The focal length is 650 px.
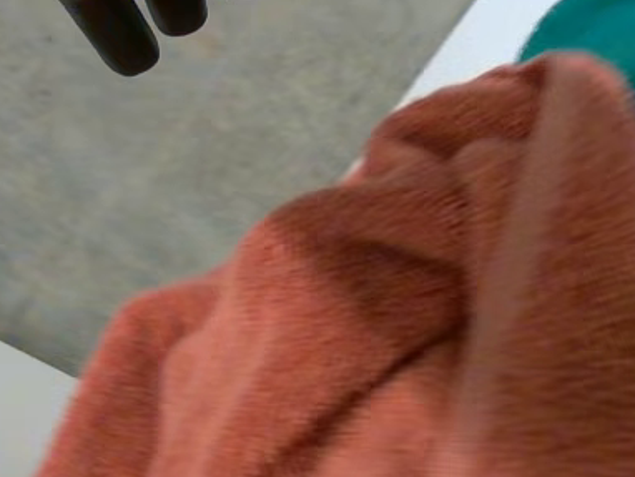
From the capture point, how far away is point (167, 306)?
0.930ft

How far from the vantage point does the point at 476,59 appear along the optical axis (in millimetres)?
402

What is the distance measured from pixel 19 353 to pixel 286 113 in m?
0.259

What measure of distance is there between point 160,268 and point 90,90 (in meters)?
0.140

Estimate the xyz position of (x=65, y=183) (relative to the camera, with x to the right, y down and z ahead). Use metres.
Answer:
(-0.180, -0.040, 0.482)

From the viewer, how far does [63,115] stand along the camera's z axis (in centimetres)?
46.7

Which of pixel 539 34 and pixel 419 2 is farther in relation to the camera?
pixel 419 2

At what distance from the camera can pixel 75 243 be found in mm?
496

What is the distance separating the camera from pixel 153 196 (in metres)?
0.497

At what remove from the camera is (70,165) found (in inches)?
18.84

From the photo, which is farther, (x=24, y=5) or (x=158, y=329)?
(x=24, y=5)

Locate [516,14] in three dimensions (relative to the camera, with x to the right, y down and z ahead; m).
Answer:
(0.122, -0.138, 0.388)

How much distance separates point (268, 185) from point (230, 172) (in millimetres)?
31

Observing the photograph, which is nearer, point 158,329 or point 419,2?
point 158,329

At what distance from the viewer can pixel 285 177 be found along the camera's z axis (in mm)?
507

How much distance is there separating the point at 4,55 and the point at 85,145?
0.076 metres

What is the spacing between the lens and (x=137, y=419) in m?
0.263
